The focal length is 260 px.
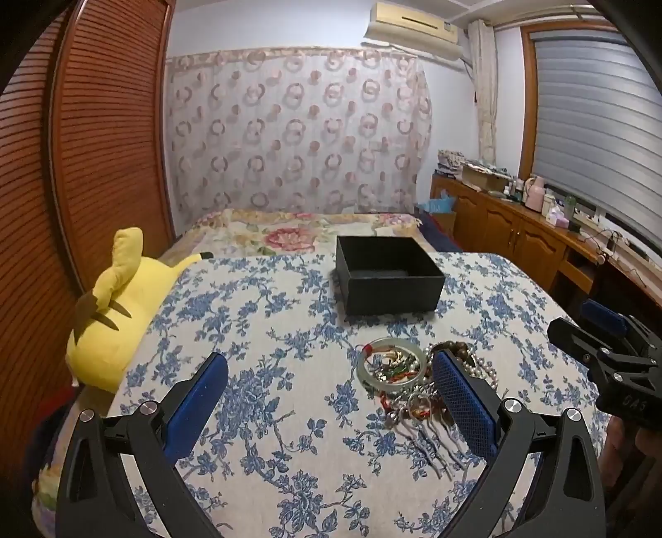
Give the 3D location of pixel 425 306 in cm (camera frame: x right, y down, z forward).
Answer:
(12.9, 3.4, 32.7)

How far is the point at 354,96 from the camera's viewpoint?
67.10 inches

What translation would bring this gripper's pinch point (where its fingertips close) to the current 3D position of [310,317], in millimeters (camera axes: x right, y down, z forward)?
(-25, 10, 189)

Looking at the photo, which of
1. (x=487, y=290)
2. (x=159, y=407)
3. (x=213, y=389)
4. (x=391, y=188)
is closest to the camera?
(x=159, y=407)

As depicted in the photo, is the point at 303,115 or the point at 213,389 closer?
the point at 213,389

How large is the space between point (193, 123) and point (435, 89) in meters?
2.148

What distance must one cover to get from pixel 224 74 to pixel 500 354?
238.3 cm

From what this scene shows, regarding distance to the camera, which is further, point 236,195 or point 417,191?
point 417,191

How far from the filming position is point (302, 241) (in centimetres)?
120.2

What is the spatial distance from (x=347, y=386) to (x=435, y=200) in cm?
196.9

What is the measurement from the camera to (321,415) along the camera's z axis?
0.206 metres

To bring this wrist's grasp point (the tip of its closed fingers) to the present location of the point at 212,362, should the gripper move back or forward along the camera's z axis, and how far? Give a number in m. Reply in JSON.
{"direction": "back", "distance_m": 0.036}

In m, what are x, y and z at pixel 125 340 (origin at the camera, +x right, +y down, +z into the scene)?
(-0.414, 0.118, 0.380)

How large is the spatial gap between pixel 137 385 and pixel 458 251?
1.328m

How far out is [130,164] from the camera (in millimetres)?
717

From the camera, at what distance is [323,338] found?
28.9 cm

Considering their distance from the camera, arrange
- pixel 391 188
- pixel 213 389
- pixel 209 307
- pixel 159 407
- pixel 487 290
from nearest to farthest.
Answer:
pixel 159 407 < pixel 213 389 < pixel 209 307 < pixel 487 290 < pixel 391 188

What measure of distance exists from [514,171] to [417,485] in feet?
7.519

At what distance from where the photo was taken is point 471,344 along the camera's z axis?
0.280m

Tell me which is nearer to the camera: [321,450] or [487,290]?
[321,450]

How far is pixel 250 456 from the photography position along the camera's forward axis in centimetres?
16.5

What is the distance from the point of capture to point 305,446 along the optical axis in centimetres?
17.8

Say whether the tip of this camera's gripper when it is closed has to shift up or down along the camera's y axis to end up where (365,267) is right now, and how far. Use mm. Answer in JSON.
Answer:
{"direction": "up", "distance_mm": 59}

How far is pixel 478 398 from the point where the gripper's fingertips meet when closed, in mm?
79

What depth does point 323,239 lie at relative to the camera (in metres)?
1.233

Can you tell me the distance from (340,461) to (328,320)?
175mm

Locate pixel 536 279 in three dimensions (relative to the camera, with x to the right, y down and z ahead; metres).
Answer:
(1.191, -0.017, 1.125)
